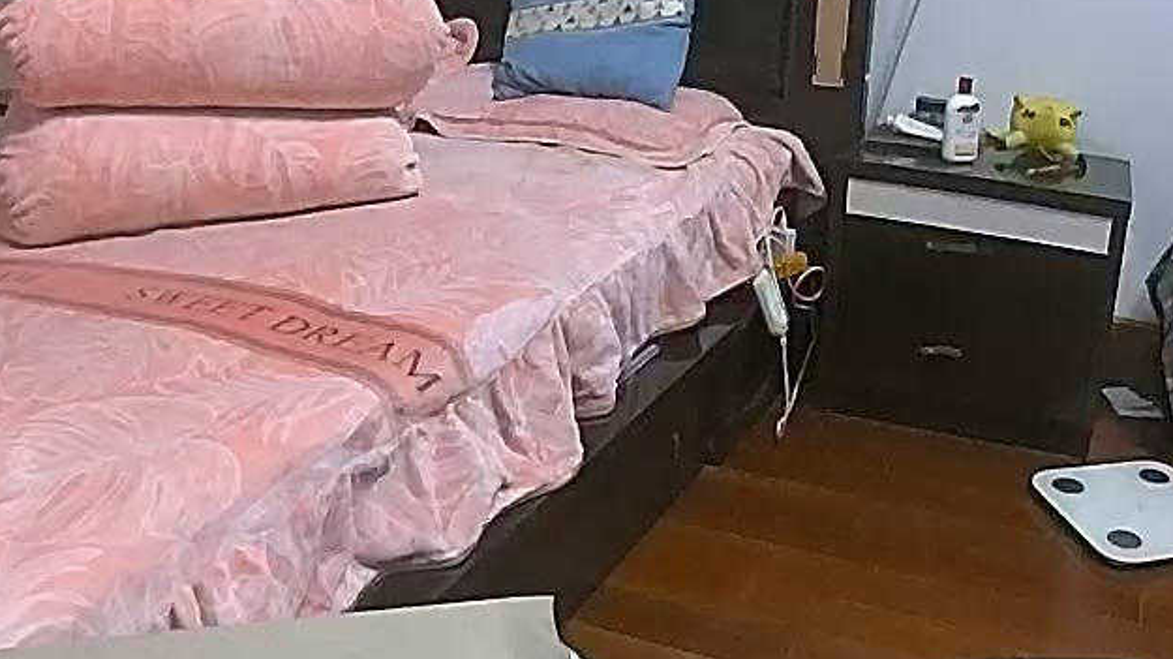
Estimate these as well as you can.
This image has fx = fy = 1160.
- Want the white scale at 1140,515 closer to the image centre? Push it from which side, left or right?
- Right.
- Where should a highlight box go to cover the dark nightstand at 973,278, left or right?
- Right.
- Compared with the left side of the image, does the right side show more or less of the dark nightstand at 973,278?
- More.
